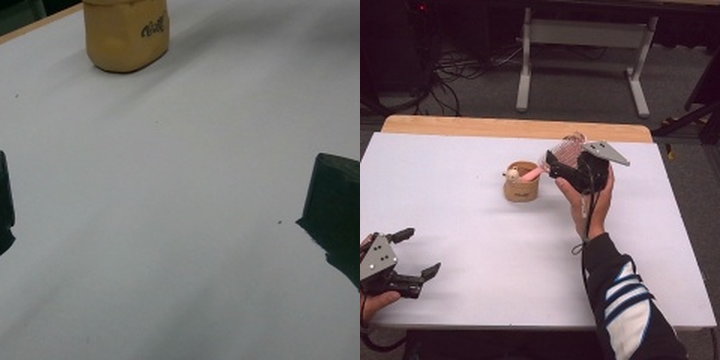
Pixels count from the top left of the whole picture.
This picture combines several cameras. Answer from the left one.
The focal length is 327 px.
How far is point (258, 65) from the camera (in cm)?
28.8
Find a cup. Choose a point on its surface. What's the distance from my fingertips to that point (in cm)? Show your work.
Where the fingertips would meet: at (164, 186), depth ≈ 11.2 cm
Cup: at (128, 33), depth ≈ 28.1 cm
Ahead = object depth − fingertip depth = 28.1 − 11.2 = 16.9 cm
Right of the fingertips ≈ -1.6 cm
Down from the fingertips ≈ -12.9 cm
Total distance = √(ahead² + right² + down²) = √(16.9² + (-1.6)² + (-12.9)²) = 21.3 cm
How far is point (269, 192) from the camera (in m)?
0.18
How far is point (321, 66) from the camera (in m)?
0.27
